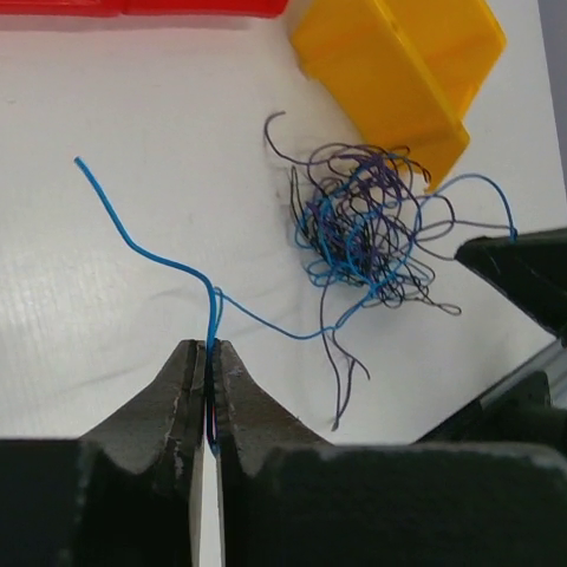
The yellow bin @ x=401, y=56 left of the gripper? no
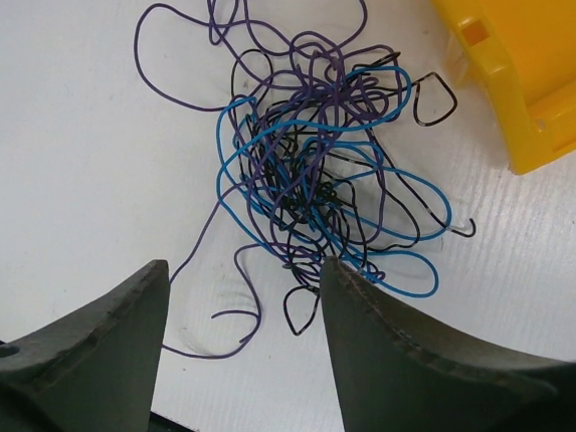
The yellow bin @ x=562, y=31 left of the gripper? no
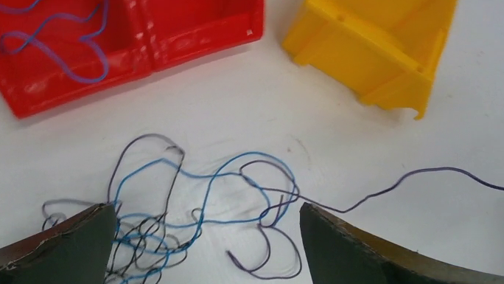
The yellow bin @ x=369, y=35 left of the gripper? no
